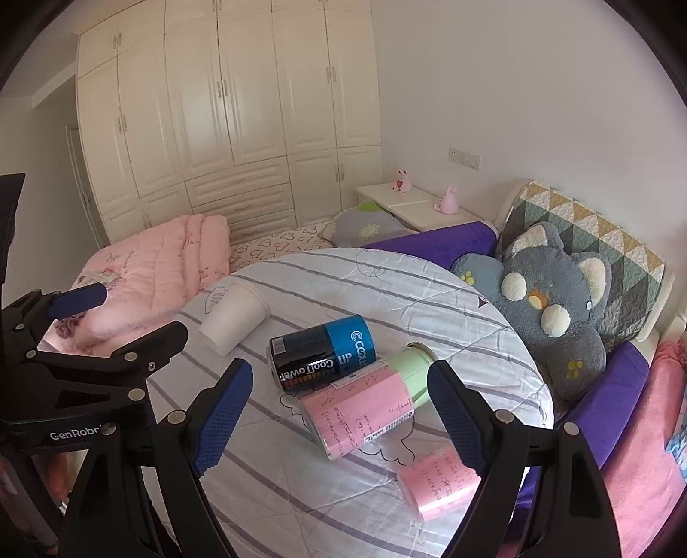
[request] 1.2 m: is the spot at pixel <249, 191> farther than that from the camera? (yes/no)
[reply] yes
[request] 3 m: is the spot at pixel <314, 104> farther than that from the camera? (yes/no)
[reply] no
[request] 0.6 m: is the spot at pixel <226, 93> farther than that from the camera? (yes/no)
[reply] yes
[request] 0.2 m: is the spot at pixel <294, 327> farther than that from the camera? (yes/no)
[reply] yes
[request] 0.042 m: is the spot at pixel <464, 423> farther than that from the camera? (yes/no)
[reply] yes
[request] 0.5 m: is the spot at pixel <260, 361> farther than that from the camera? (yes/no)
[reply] no
